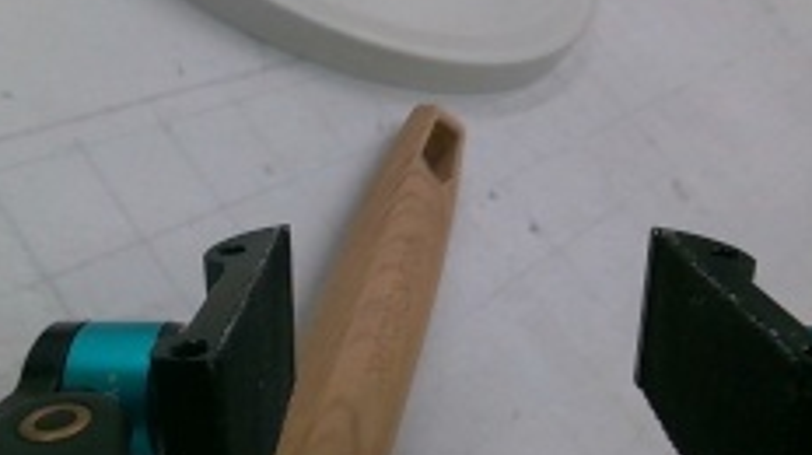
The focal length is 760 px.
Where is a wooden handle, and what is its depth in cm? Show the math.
Pixel: (362, 341)
Edge pixels: (311, 321), (419, 351)
Span in the image = √((419 − 311)² + (351 − 321)²) = 112 px
Actual span ≈ 2.2 cm
Depth = focal length × actual span / span in the image = 760 × 2.2 / 112 = 14.9 cm
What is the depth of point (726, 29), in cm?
34.6
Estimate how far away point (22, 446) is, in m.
0.061
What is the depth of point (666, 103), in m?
0.281
